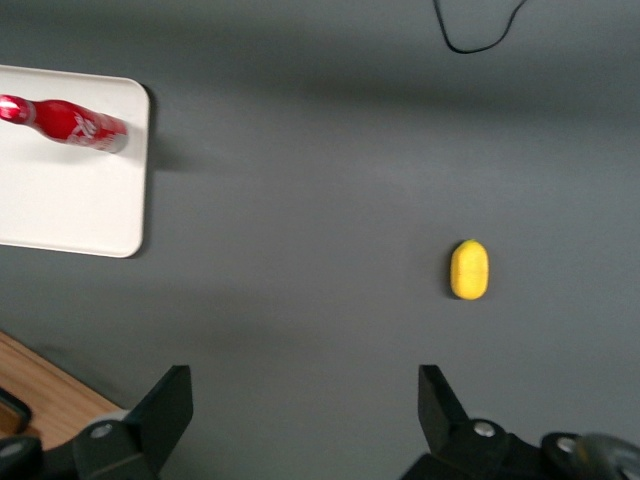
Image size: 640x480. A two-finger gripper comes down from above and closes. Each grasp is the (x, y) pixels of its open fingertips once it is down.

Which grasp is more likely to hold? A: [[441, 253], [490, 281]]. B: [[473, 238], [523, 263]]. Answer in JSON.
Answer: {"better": "A", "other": "finger_hits_object"}

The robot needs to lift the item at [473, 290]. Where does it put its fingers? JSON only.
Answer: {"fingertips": [[434, 273], [495, 264]]}

